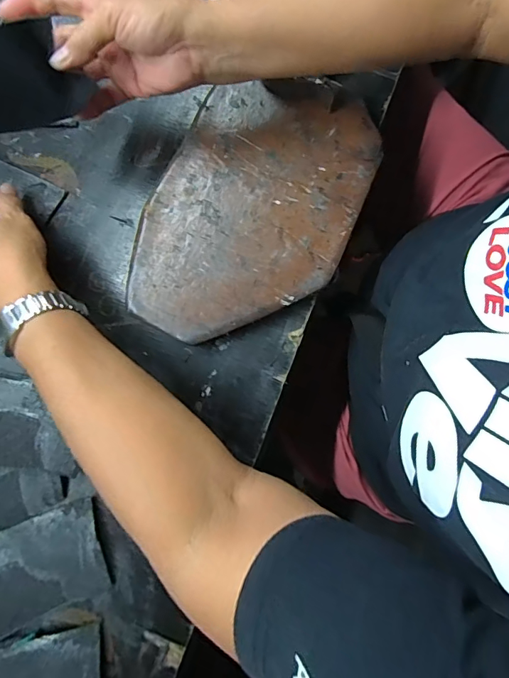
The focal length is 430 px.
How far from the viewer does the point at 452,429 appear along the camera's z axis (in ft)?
0.76

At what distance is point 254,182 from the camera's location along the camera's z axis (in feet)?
1.19

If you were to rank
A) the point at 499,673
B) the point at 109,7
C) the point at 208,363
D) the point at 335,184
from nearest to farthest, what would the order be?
the point at 499,673 → the point at 109,7 → the point at 335,184 → the point at 208,363

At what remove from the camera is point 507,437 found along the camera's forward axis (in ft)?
0.67

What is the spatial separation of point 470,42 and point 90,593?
20.56 inches

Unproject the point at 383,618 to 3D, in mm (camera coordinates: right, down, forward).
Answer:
(58, 115, 210)

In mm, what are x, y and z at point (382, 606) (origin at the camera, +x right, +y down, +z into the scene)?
(58, 112, 214)

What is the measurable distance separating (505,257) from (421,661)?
0.652 feet

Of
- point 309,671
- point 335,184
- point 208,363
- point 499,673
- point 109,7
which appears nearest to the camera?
point 499,673

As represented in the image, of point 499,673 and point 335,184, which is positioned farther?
point 335,184

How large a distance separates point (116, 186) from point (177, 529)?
29.2 cm

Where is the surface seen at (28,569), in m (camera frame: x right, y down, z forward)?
(-0.173, 0.168, 0.395)

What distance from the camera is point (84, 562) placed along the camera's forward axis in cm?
39.6

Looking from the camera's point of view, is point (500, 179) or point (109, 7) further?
point (500, 179)

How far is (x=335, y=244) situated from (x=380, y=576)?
0.23m

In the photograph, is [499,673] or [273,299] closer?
[499,673]

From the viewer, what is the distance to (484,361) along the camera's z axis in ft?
0.78

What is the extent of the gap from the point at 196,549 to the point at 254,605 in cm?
4.4

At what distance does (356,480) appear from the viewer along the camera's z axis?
497 mm

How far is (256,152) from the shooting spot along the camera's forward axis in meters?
0.36

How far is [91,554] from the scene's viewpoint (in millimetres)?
393

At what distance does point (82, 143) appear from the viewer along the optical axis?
39.9cm

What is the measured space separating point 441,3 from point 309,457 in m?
0.48
